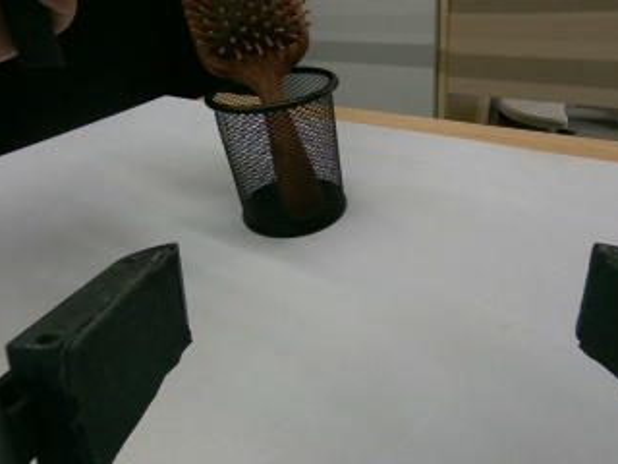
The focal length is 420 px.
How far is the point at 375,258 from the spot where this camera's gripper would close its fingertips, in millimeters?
165

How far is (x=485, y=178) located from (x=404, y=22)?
4.087 ft

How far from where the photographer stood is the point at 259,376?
21.1 centimetres

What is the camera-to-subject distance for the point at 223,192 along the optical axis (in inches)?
15.08

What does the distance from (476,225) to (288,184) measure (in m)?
0.135

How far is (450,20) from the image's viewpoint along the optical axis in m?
1.319

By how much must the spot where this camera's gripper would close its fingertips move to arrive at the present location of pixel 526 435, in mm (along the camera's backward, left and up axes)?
(-53, -71, -77)

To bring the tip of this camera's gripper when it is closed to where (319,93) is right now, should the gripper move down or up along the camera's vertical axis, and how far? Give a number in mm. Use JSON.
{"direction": "up", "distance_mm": 92}

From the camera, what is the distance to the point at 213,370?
0.717 feet

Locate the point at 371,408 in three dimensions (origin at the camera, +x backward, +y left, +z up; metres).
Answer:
(-0.186, -0.028, -0.079)

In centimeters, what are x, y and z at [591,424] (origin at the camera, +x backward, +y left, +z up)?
(-16.3, -11.7, -7.9)

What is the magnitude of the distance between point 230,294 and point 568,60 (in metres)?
1.338

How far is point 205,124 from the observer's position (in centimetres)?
54.5

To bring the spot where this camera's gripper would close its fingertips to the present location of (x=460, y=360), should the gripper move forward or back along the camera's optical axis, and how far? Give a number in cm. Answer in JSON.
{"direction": "forward", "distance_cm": 8.7}

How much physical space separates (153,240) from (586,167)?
354 millimetres

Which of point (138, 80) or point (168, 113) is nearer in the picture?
point (168, 113)

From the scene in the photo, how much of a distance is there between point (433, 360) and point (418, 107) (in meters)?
1.452

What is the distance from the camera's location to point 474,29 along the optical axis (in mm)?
1291

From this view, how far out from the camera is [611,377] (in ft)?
0.582

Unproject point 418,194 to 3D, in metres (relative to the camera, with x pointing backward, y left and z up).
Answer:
(-0.335, -0.089, 0.031)

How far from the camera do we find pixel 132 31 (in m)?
1.043

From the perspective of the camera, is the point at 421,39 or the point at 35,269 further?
the point at 421,39

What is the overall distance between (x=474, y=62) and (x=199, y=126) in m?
1.141

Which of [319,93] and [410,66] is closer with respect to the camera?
[319,93]

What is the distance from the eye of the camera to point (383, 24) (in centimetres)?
143.1

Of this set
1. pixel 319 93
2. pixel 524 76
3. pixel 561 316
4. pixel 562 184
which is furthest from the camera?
pixel 524 76

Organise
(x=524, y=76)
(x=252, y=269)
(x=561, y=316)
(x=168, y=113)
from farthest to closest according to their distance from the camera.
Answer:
(x=524, y=76)
(x=168, y=113)
(x=252, y=269)
(x=561, y=316)
